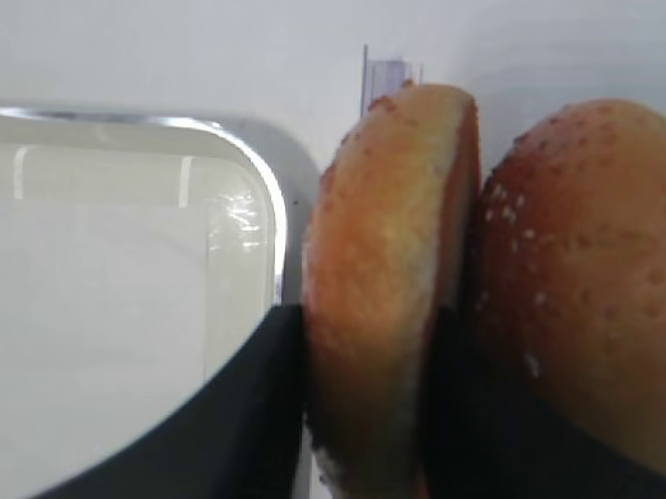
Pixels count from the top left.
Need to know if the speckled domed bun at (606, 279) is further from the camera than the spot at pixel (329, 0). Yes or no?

no

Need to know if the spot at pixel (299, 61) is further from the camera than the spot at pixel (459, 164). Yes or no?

yes

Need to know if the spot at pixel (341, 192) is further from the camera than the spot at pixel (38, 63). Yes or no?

no

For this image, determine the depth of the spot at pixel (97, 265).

about 8.3 inches

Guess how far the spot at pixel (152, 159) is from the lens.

about 8.0 inches

